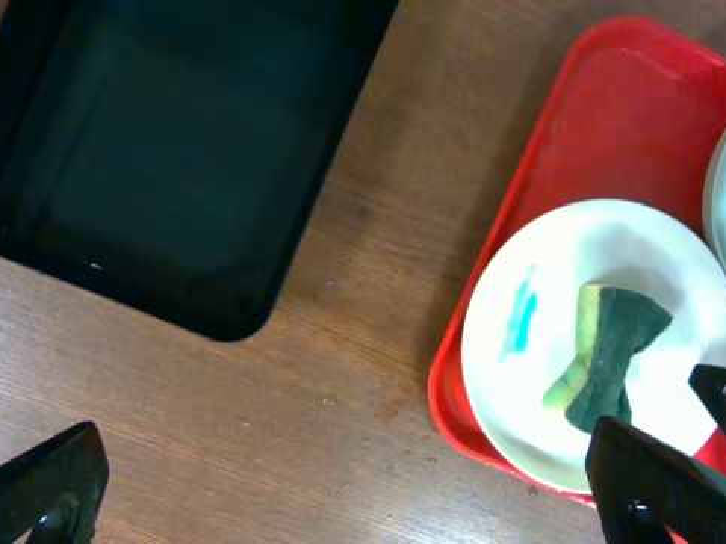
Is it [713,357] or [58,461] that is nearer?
[58,461]

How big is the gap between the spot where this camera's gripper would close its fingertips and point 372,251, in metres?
0.227

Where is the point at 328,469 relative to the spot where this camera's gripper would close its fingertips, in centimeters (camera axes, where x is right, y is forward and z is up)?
(-1.9, 22.0, -9.3)

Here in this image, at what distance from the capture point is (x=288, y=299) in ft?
1.018

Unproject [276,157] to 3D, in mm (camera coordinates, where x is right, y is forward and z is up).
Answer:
(-54, 304, 71)

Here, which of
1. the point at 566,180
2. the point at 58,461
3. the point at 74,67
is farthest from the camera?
the point at 566,180

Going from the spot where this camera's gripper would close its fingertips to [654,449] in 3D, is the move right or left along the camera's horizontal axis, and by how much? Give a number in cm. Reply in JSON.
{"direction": "right", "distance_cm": 4.9}

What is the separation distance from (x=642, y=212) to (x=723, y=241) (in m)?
0.073

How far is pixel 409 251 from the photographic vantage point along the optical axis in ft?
1.049

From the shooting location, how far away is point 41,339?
0.290 metres

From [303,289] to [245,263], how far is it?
0.039m

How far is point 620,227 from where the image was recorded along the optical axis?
1.067ft

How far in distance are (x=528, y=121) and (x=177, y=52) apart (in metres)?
0.228

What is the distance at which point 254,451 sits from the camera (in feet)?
1.012

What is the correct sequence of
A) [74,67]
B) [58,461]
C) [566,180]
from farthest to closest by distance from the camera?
[566,180] → [74,67] → [58,461]

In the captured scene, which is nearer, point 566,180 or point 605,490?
point 605,490

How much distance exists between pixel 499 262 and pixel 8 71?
303 millimetres

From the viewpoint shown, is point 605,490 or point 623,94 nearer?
point 605,490

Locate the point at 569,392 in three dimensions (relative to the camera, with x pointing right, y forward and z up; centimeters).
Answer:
(13.3, 31.9, -7.8)

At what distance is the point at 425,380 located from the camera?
0.322m

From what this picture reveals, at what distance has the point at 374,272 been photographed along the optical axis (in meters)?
0.317

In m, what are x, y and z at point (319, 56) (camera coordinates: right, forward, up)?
(-0.027, 0.306, 0.135)

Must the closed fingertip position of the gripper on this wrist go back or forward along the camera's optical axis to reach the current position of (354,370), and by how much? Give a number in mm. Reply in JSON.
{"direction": "forward", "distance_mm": 221}

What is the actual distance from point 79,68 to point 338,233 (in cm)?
18.4

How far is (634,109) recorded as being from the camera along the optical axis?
337 millimetres

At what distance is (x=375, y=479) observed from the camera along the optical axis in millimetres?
319

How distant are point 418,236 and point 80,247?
0.207 meters
